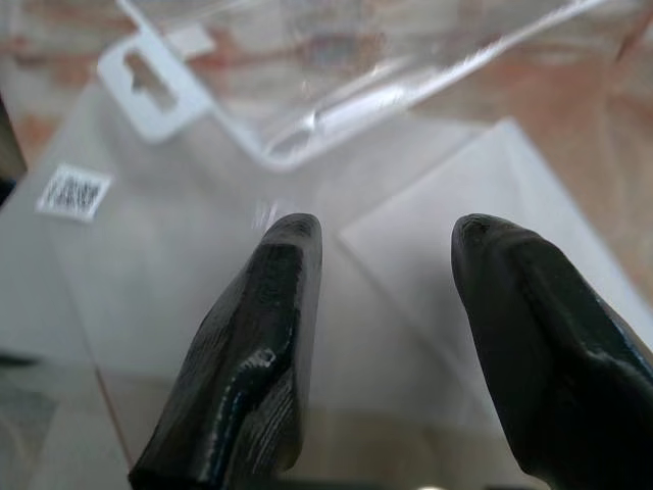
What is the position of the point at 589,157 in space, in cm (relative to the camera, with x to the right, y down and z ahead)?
(8.0, -2.5, 12.4)

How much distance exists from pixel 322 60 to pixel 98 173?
0.279ft

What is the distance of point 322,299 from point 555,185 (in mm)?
75

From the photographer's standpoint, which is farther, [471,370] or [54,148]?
[54,148]

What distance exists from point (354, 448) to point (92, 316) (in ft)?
0.226

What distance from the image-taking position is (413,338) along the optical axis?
94 mm

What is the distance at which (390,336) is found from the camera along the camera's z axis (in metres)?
0.094

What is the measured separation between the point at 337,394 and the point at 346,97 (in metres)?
0.093

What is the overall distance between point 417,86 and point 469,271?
0.074 metres

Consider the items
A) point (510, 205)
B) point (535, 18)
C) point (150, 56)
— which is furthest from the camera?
point (535, 18)

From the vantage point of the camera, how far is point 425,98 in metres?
0.136

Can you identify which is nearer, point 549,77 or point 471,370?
point 471,370

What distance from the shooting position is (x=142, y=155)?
0.125 m

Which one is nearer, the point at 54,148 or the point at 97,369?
the point at 97,369

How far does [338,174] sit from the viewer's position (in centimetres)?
12.0

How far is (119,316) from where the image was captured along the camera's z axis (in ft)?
0.325

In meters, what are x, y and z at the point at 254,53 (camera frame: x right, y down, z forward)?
(-0.026, -0.069, 0.152)

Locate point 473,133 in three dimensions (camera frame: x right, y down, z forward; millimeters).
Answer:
(46, -33, 129)

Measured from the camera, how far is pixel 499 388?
0.080 m

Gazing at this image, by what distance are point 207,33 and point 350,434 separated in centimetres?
15.0

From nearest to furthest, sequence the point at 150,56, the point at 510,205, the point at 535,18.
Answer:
1. the point at 510,205
2. the point at 150,56
3. the point at 535,18

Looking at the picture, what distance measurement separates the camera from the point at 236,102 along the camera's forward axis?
0.439ft

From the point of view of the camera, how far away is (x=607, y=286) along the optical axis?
10.0 centimetres
